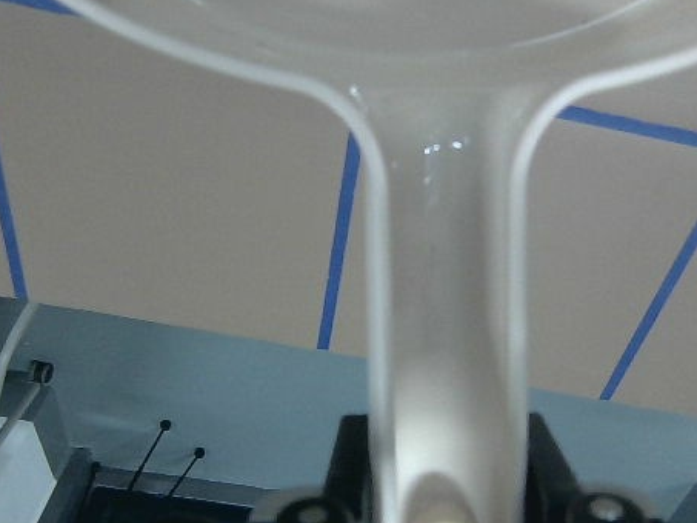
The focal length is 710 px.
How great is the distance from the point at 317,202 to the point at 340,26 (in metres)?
0.292

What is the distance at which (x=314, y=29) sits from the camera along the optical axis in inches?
7.03

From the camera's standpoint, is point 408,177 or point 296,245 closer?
point 408,177

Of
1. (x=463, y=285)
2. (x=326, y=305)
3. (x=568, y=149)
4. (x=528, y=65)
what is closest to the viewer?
(x=463, y=285)

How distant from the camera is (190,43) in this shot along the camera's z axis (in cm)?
15.7

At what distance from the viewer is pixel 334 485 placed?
0.119 metres

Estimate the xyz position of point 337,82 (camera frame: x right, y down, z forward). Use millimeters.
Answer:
(-2, -37, 151)

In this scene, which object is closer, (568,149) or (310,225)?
(568,149)

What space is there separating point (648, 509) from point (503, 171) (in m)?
0.069

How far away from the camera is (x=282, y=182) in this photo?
46.4 cm

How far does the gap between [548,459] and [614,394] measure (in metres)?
0.441

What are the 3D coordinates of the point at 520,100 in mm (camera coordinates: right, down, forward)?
(35, -32, 143)

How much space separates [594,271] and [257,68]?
0.374 metres

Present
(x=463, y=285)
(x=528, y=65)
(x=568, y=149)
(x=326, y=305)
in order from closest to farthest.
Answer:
1. (x=463, y=285)
2. (x=528, y=65)
3. (x=568, y=149)
4. (x=326, y=305)

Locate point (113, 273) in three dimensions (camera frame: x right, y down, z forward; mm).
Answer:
(-167, 9, 517)

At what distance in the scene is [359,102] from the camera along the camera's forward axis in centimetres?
14.4

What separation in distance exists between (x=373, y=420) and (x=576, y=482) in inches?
1.54

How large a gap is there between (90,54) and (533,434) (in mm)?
382

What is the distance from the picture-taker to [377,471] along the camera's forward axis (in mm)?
131

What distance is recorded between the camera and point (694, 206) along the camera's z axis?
0.444 metres

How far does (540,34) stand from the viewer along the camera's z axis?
6.90 inches

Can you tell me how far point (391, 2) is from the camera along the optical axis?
17.6 cm

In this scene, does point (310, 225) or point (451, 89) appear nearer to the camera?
point (451, 89)
